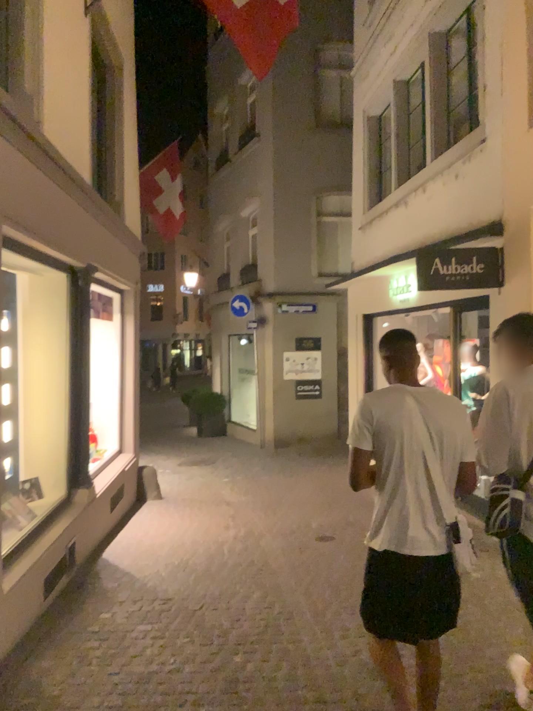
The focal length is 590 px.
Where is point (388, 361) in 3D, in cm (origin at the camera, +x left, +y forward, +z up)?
(-52, 251, -6)

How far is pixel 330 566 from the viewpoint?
4902 mm

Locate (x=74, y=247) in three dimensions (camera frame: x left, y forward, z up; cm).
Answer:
(151, 471, 79)

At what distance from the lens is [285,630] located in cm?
371

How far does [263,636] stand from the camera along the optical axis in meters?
3.63

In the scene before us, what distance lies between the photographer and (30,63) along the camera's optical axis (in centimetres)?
388

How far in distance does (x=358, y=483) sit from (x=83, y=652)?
6.89 ft

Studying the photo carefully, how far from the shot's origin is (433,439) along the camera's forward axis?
7.59 ft

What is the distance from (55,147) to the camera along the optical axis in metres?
4.36

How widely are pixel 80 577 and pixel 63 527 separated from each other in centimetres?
40

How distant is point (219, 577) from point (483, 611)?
6.31 feet

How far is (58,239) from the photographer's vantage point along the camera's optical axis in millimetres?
4277

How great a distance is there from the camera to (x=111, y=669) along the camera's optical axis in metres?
3.19

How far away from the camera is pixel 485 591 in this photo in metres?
4.16

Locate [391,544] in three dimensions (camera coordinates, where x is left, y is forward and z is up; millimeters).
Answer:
(-493, 2328, -769)

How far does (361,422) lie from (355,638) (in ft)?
6.48
